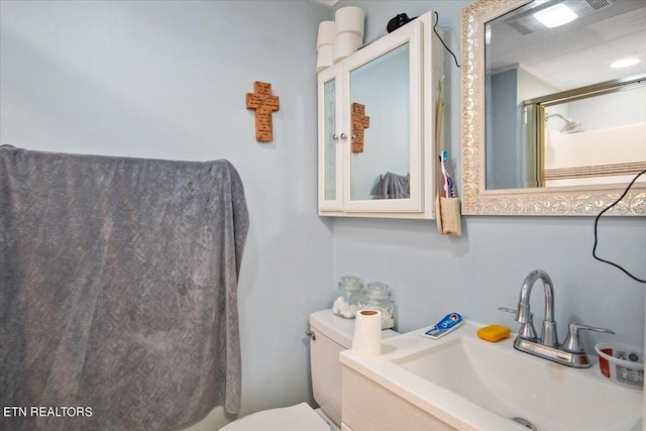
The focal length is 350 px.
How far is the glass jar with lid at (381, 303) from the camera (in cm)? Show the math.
Endpoints: (381, 282), (382, 329)
Actual size ≈ 18.3 cm
Size in pixels = sqrt((382 - 381)^2 + (329 - 282)^2) = 47 px
Depth = focal length * actual size / size in pixels = 350 * 18.3 / 47 = 136.3 cm
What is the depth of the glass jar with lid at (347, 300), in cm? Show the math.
Endpoints: (354, 276), (342, 317)
Actual size ≈ 18.7 cm
Size in pixels = sqrt((354 - 342)^2 + (317 - 276)^2) = 43 px
Depth = focal length * actual size / size in pixels = 350 * 18.7 / 43 = 152.2 cm
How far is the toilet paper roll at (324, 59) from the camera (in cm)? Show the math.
Endpoints: (325, 44), (324, 69)
Actual size ≈ 10.8 cm
Size in pixels = sqrt((325 - 324)^2 + (69 - 44)^2) = 25 px
Depth = focal length * actual size / size in pixels = 350 * 10.8 / 25 = 151.2 cm
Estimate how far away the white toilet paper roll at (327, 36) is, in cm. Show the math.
Endpoints: (327, 20), (325, 45)
Actual size ≈ 10.8 cm
Size in pixels = sqrt((327 - 325)^2 + (45 - 20)^2) = 25 px
Depth = focal length * actual size / size in pixels = 350 * 10.8 / 25 = 151.2 cm
